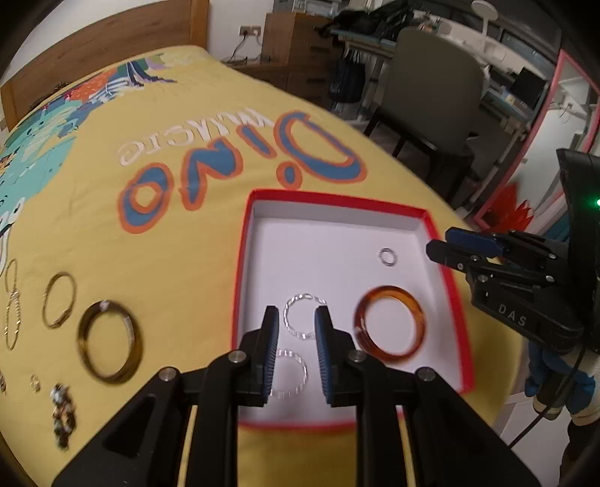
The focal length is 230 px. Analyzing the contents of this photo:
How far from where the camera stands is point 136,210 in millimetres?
226

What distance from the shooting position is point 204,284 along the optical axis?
0.643 ft

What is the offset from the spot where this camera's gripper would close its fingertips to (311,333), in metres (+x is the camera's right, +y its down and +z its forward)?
(0.012, 0.035, 0.058)

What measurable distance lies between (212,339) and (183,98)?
0.60m

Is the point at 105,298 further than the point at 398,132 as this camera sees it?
No

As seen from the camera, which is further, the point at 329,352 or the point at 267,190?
the point at 267,190

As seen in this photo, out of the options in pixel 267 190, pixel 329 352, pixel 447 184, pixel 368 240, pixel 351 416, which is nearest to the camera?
pixel 329 352

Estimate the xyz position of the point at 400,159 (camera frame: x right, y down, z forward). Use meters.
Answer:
(0.692, -0.624, 1.346)

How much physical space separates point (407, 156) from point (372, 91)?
0.59 meters

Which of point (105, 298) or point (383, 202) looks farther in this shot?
point (383, 202)

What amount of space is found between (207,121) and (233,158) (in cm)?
16.1

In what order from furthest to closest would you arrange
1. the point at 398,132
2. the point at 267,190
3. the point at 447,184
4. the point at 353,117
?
1. the point at 353,117
2. the point at 447,184
3. the point at 398,132
4. the point at 267,190

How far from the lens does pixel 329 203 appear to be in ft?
0.77

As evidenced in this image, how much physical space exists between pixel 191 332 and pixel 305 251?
133 millimetres

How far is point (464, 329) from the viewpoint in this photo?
0.548 feet

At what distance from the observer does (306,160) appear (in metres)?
0.31

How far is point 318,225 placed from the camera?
25.0 centimetres

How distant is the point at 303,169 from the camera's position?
0.965ft

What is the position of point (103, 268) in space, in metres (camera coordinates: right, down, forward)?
(-0.204, 0.017, 0.179)

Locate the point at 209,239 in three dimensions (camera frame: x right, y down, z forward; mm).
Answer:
(-88, -13, 222)

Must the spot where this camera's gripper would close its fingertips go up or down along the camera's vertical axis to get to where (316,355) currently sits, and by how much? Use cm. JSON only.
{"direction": "down", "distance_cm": 5.1}

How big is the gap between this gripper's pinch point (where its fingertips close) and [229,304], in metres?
0.08

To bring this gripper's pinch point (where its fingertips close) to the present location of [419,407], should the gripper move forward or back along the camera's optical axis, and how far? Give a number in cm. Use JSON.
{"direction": "back", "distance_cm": 7.8}

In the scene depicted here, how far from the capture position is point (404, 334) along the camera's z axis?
19.2 centimetres

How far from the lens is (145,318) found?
16.5 cm

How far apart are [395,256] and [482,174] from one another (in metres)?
1.34

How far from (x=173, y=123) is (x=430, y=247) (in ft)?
1.55
